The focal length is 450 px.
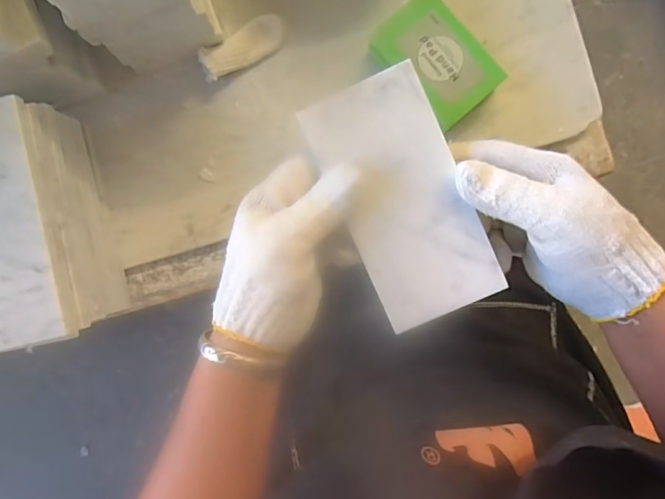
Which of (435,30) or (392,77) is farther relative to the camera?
(435,30)

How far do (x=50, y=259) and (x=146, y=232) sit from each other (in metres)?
0.093

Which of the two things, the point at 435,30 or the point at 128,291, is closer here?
the point at 435,30

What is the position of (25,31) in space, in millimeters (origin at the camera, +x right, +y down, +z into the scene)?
(-194, -138, 285)

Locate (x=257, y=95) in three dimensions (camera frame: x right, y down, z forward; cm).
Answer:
(-6.2, -12.7, 37.2)

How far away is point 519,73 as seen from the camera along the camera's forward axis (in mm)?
376

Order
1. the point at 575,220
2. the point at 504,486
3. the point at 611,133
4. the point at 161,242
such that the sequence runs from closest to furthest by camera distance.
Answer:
the point at 504,486
the point at 575,220
the point at 161,242
the point at 611,133

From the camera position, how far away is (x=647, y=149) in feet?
3.858

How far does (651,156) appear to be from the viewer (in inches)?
46.23

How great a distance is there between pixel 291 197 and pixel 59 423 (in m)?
1.311

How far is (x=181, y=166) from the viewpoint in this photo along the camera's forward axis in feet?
1.219

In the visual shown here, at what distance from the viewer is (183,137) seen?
1.221 feet

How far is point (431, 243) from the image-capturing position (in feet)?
0.910

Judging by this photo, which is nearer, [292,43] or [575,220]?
[575,220]

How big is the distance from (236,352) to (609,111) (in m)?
1.275

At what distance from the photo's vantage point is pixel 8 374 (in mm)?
1213

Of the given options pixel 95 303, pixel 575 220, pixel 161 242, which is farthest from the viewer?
pixel 161 242

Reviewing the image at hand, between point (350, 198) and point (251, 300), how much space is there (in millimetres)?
84

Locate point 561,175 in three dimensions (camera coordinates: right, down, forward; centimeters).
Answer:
(13.5, -4.4, 26.6)

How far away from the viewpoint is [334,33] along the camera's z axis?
0.371 m

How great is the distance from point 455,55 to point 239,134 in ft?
0.589

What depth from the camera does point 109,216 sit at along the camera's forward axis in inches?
14.45

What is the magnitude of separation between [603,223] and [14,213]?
348mm
